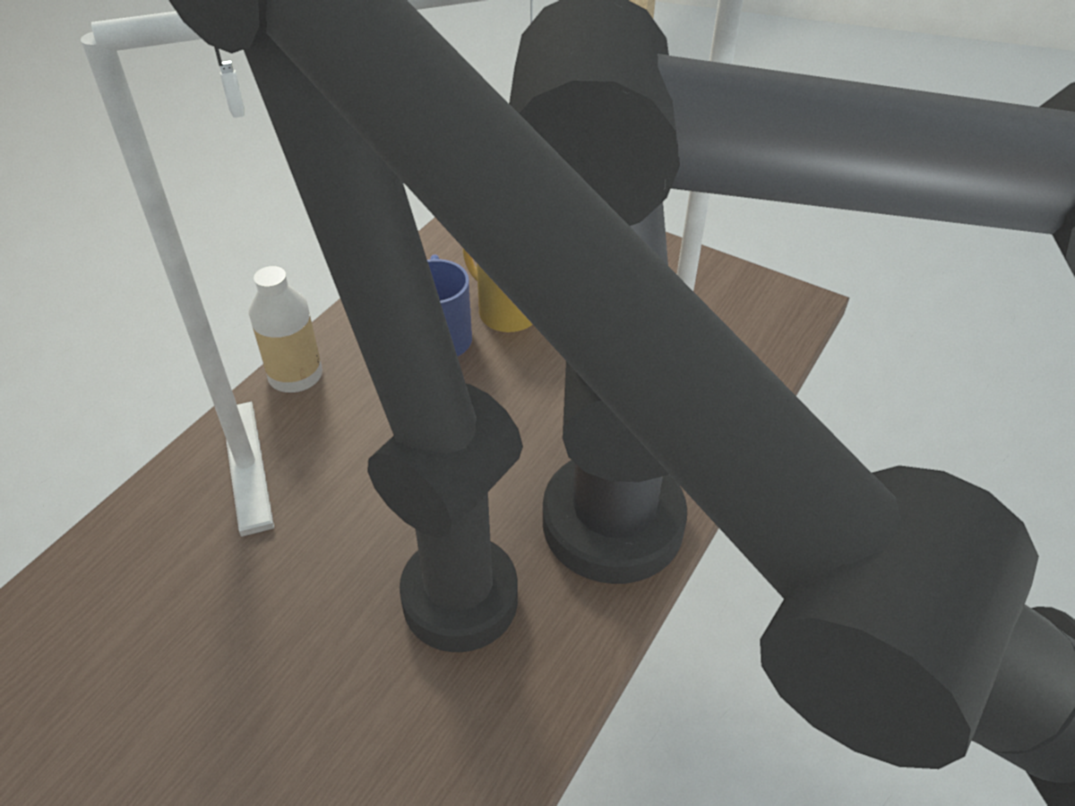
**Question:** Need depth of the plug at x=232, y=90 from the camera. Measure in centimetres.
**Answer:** Approximately 63.3 centimetres.

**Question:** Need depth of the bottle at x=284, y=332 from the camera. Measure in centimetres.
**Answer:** Approximately 91.2 centimetres.

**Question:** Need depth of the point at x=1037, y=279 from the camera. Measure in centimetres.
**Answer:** Approximately 221.3 centimetres.

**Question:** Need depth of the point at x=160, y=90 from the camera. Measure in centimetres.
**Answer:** Approximately 279.2 centimetres.

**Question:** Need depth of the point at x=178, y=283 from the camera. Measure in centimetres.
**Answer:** Approximately 71.9 centimetres.

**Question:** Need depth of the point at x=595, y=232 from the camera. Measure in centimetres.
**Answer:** Approximately 36.9 centimetres.

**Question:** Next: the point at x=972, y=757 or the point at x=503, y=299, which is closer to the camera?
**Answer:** The point at x=503, y=299 is closer.

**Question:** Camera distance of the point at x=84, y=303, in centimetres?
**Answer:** 212.7 centimetres.

